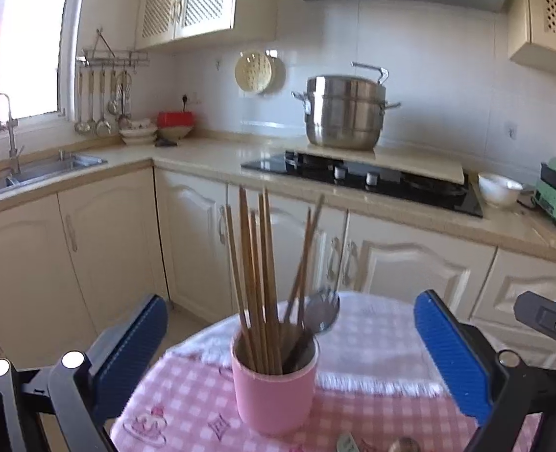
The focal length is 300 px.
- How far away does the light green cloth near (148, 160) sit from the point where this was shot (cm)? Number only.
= Can't see any light green cloth
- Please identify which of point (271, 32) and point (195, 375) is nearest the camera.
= point (195, 375)
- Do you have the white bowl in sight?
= Yes
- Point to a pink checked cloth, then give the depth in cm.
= (189, 411), 28.6 centimetres
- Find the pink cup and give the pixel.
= (275, 387)
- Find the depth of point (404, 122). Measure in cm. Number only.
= 111.9
